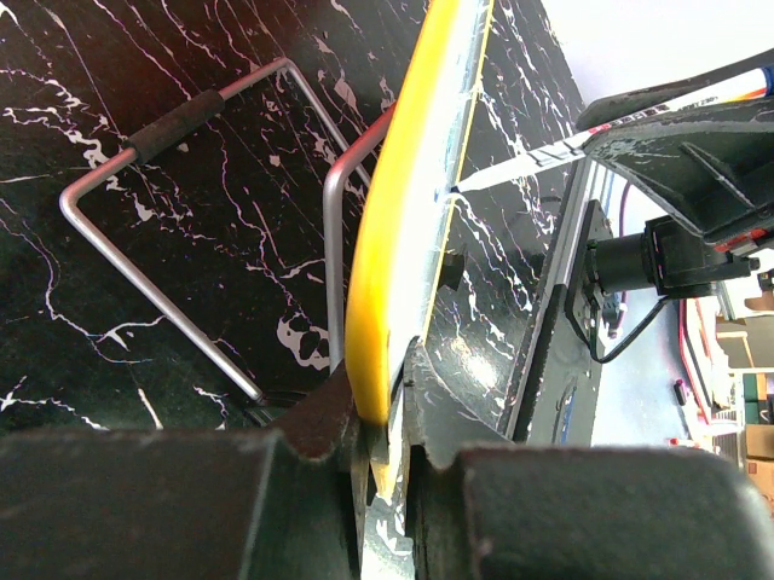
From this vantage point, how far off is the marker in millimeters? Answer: Approximately 183mm.
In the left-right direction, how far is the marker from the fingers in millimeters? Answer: Right by 143mm.
